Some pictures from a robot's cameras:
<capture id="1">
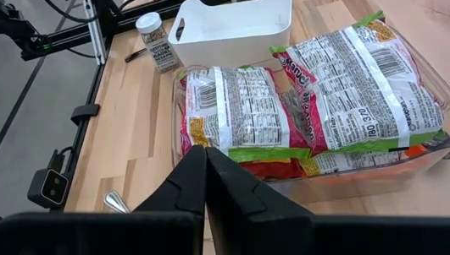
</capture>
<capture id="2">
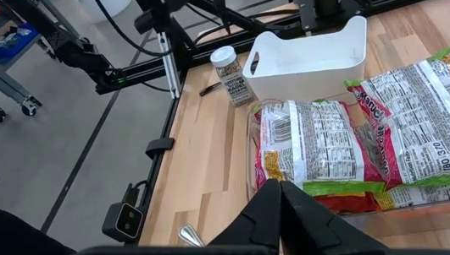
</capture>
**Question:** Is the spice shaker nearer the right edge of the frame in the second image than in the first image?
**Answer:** yes

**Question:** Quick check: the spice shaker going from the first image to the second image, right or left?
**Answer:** right

